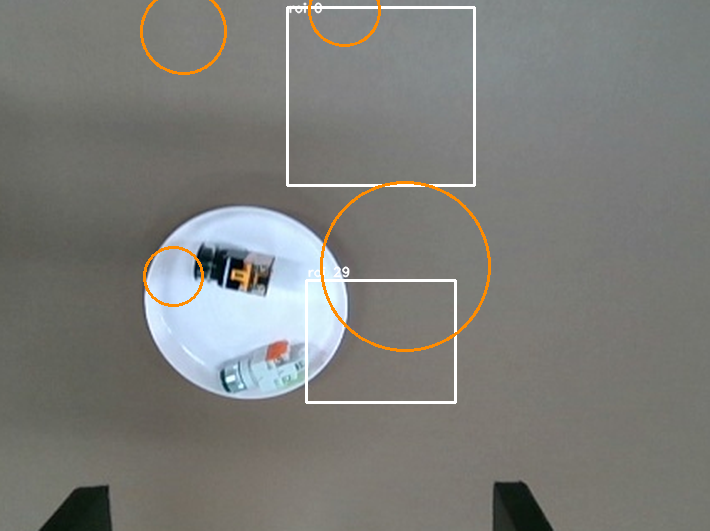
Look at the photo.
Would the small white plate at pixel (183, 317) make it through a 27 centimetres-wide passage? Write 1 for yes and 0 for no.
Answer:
1
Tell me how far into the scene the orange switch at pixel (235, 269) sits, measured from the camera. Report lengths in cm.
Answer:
56.3
